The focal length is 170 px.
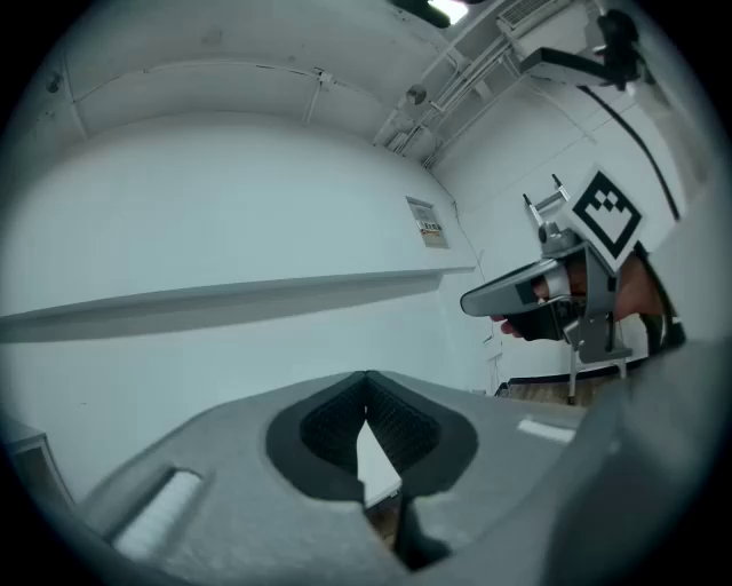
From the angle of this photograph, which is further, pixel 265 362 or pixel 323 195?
pixel 323 195

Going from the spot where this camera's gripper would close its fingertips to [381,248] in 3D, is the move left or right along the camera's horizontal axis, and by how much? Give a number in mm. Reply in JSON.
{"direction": "right", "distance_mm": 87}

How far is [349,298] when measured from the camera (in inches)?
42.31

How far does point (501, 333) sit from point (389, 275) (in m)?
1.497

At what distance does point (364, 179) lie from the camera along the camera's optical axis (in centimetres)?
129.5

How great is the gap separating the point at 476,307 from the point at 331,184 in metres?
1.263

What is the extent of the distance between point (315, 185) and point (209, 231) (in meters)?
0.697

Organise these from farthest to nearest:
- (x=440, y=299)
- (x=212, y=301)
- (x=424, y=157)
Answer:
(x=424, y=157)
(x=440, y=299)
(x=212, y=301)

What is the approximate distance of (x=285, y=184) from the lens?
0.903 meters

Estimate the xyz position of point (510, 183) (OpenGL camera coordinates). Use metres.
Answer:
(1.657, 1.247, -1.451)

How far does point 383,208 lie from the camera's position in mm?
1278

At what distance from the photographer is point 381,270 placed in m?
1.050

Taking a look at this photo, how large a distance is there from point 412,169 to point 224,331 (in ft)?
8.011

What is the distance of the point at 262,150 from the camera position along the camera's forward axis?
0.890 m

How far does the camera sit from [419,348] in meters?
1.235

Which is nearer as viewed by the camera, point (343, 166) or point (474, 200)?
point (343, 166)

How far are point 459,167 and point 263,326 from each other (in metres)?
2.815

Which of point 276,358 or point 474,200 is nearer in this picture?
point 276,358

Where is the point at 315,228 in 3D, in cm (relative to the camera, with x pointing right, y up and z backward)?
(-29.1, 35.6, -91.6)

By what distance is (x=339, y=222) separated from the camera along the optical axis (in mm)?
1012

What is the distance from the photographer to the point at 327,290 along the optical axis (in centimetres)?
101.8

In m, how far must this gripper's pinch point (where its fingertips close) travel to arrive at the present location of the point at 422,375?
1.277

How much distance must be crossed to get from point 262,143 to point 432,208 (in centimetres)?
175.9

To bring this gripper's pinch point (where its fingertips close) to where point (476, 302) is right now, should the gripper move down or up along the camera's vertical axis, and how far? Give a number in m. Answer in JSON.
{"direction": "up", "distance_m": 0.043}

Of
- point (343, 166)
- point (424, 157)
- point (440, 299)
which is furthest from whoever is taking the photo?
point (424, 157)

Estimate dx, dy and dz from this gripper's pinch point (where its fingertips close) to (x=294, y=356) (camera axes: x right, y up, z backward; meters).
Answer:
(-0.379, -0.280, -0.705)

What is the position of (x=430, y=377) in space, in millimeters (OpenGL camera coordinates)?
(491, -662, -1209)
